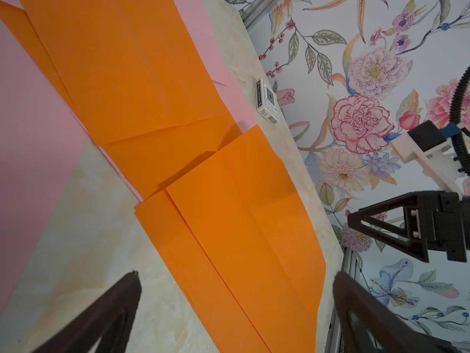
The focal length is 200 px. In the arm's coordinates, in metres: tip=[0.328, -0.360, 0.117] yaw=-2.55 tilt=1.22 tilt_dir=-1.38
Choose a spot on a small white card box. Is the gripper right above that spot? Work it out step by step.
Small white card box: pixel (267, 100)
Spot straight below the gripper: (140, 294)
Offset right in the image: about 0.180 m
Offset up in the image: about 0.359 m
Image right, in the arm's axes = (cos(yaw), sin(yaw)) = (cos(-2.55), sin(-2.55)) = (-0.830, -0.558)
Image up, in the arm's axes = (-sin(yaw), cos(yaw)) = (0.558, -0.830)
Move = offset right * image right + offset up * image up = 0.180 * (-0.830, -0.558) + 0.359 * (0.558, -0.830) = (0.051, -0.398) m
New position = tip + move = (0.328, -0.360) + (0.051, -0.398) = (0.379, -0.758) m
Distance to move = sqrt(0.051^2 + (-0.398)^2) = 0.401 m
Lined up (within 0.02 m)? 0.401 >= 0.02, so no
